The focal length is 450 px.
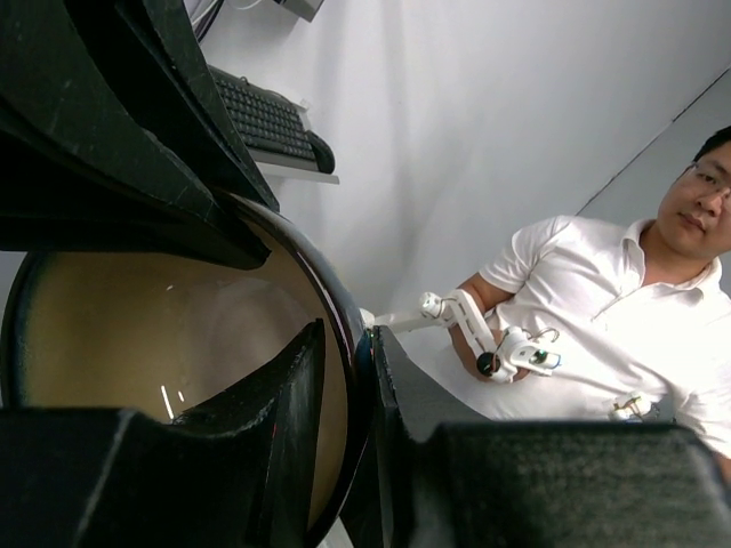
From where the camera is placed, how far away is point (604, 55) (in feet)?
4.69

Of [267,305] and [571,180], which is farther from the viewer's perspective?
[571,180]

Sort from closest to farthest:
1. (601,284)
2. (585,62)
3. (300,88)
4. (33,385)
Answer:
(33,385) < (601,284) < (300,88) < (585,62)

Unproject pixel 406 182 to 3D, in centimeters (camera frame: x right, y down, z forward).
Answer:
(13.1, -29.5, 139.3)

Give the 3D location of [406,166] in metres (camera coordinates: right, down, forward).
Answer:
(0.126, -0.332, 1.341)

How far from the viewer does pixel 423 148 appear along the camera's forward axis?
52.17 inches

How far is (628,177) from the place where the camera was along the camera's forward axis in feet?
6.73

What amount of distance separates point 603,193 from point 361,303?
1301mm

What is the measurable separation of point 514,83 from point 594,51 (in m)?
0.32

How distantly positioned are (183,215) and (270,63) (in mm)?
900

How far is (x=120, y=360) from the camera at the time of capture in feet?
0.57

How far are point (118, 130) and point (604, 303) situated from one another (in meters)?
0.91

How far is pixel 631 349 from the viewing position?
80.5 centimetres

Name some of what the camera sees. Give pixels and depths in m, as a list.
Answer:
- bowl [147, 331]: 0.174 m

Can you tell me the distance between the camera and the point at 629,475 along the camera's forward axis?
0.03 meters

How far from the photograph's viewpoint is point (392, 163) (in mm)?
1303

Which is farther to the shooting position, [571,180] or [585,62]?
[571,180]

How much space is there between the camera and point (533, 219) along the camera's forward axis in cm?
199.5
